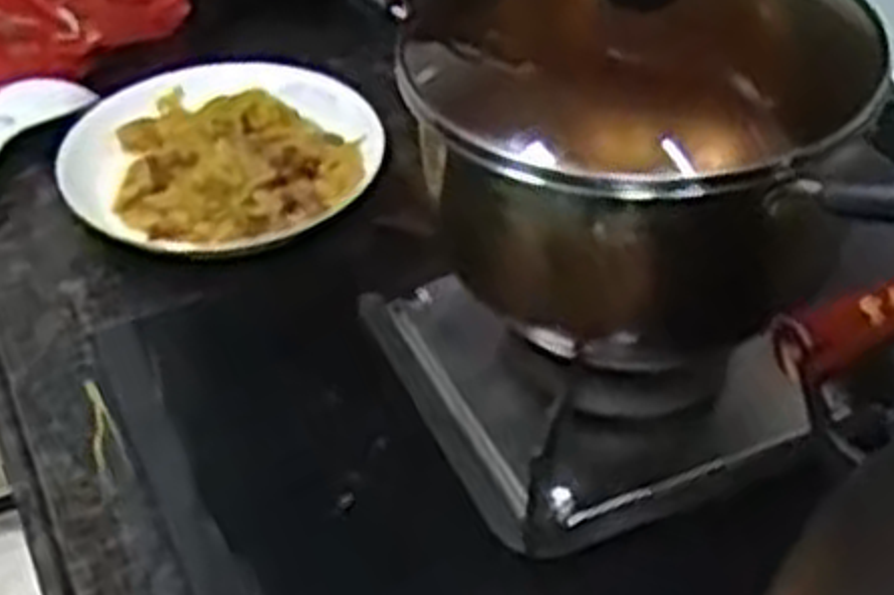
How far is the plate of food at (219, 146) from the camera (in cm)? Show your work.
Edges: (54, 172), (386, 148)
True span ≈ 20.2 cm
Span in the image = √((386 − 54)² + (172 − 148)²) = 333 px
Focal length ≈ 1480 px
Distance = focal length × true span ÷ span in the image = 1480 × 20.2 ÷ 333 = 89.8 cm
